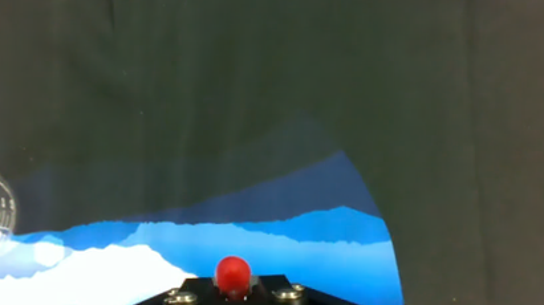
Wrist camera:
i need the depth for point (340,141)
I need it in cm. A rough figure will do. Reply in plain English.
In this image, the depth of point (340,141) is roughly 40 centimeters.
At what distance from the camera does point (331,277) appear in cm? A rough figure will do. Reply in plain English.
Measured from the camera, point (331,277) is 38 centimeters away.
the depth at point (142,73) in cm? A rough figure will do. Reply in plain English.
The range from the camera to point (142,73) is 40 centimeters.
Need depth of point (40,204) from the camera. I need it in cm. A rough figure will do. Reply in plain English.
The range from the camera to point (40,204) is 38 centimeters.
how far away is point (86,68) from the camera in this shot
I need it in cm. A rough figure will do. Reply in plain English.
The picture puts point (86,68) at a depth of 40 centimeters.
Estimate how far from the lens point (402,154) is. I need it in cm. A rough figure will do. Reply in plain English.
The estimated depth of point (402,154) from the camera is 40 centimeters.
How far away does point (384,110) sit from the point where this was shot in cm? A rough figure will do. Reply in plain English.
Looking through the camera, point (384,110) is about 40 centimeters away.
